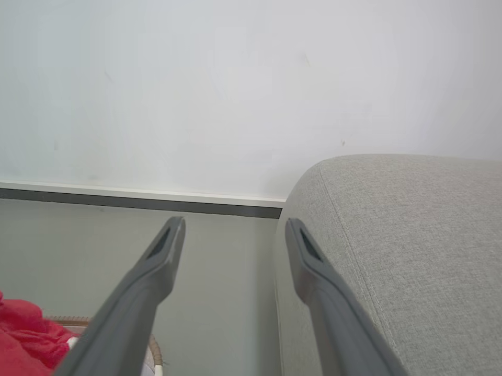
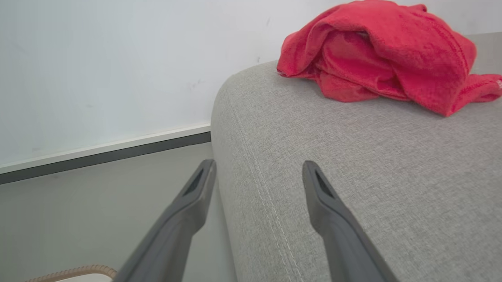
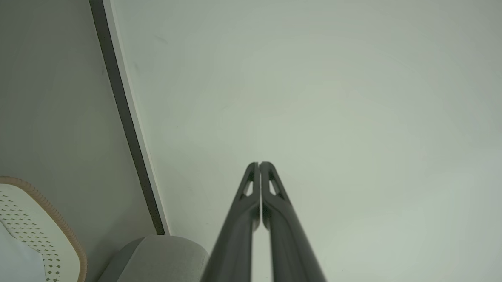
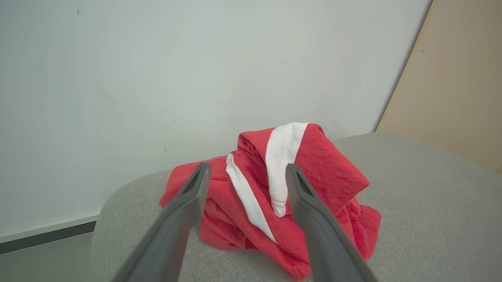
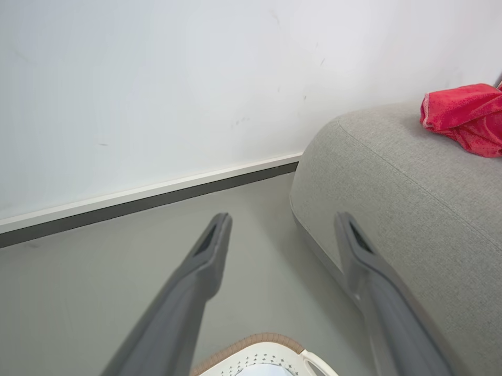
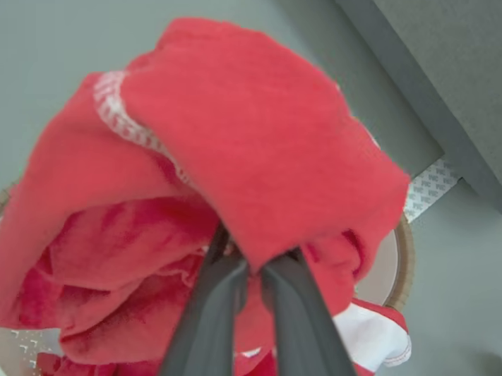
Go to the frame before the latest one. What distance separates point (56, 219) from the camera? 58.5 centimetres.
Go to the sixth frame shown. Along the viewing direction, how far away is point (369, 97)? 48.4 centimetres.
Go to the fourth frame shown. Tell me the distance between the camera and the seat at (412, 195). 33.7 centimetres.
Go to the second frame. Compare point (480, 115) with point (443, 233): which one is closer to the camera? Point (443, 233).
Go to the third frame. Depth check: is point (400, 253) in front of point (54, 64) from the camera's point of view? No.
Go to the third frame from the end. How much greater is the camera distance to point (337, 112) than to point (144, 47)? 44.2 centimetres.
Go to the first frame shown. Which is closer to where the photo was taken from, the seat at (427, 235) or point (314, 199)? The seat at (427, 235).
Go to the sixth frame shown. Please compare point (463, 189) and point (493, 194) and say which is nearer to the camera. Point (493, 194).
